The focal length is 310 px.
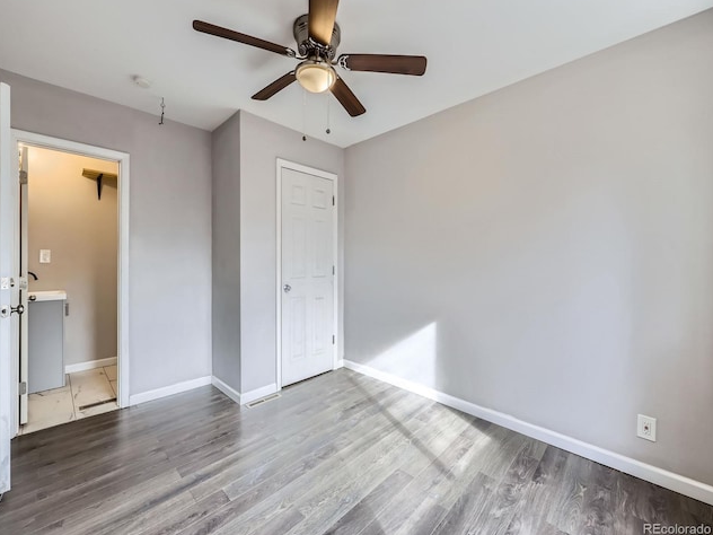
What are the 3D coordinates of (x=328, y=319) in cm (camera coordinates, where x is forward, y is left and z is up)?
(334, 30, -57)

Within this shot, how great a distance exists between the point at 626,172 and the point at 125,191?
11.6 feet

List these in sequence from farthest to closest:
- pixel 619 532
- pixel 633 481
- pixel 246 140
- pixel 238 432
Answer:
pixel 246 140
pixel 238 432
pixel 633 481
pixel 619 532

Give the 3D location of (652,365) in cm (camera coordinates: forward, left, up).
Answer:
(171, -165, -54)

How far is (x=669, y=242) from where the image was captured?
5.41 ft

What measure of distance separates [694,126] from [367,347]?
2.79m

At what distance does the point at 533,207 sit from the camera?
6.94ft

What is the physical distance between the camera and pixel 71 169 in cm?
327

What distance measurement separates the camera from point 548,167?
204cm

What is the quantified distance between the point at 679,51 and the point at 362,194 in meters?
2.34

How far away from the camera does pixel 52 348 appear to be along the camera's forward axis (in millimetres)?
2824

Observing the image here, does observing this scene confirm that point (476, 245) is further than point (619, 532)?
Yes

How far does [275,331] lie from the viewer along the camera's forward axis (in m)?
2.82

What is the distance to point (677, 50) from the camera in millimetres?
1627

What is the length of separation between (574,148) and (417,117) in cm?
126

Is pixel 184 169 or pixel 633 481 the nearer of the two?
pixel 633 481

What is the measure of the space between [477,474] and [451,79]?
2.54 meters

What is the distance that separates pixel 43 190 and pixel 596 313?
16.2ft

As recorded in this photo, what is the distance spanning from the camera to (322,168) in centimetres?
321

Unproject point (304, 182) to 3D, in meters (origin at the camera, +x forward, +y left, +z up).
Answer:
(3.04, 0.52, 0.85)

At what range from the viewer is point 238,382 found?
2.61 metres

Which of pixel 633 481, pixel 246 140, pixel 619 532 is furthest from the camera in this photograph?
pixel 246 140

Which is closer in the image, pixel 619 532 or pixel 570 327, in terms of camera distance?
pixel 619 532
